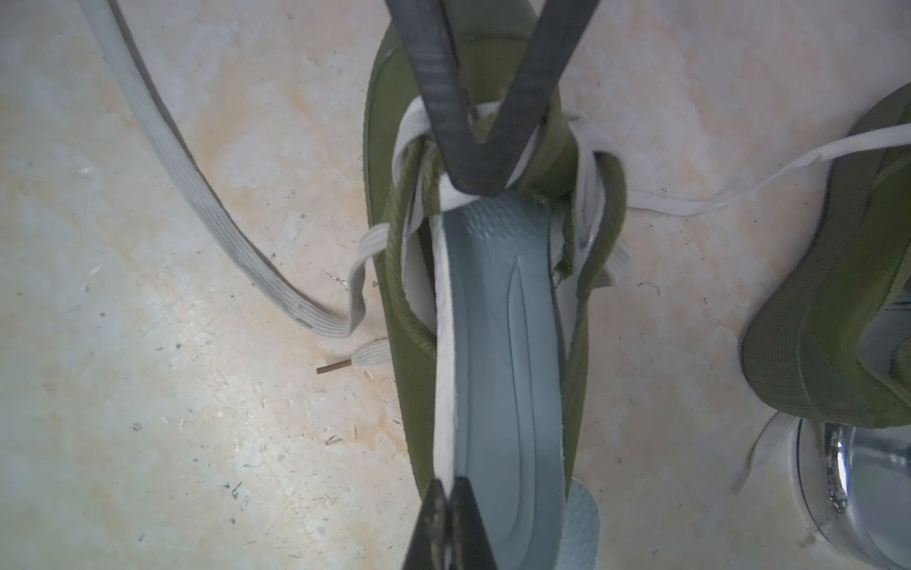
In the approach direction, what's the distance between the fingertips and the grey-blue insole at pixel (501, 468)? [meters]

0.013 m

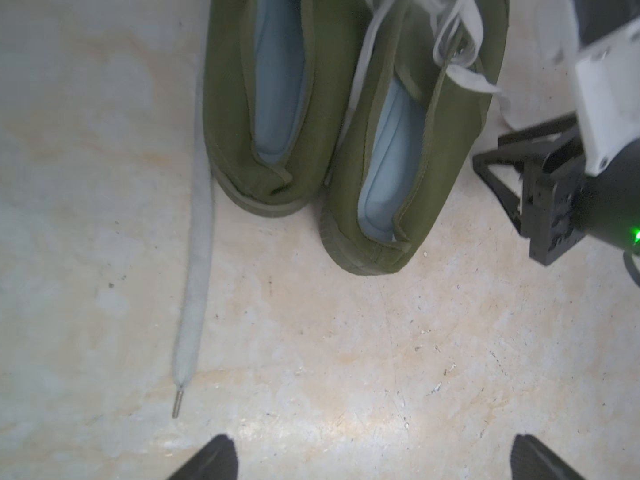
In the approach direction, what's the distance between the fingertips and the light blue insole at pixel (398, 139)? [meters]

0.149 m

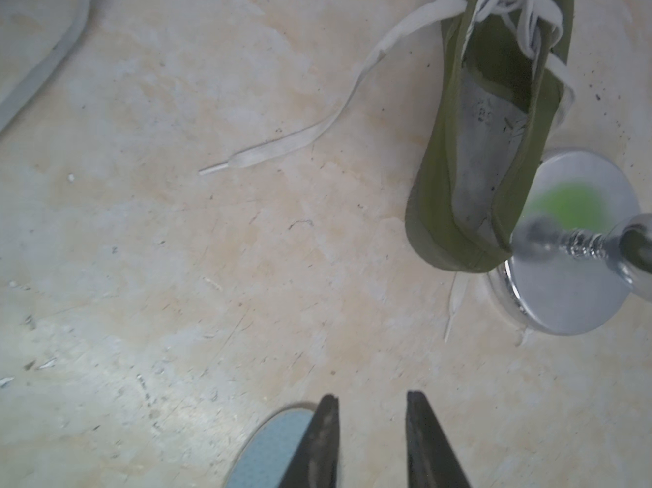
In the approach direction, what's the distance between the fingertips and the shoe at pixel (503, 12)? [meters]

0.150 m

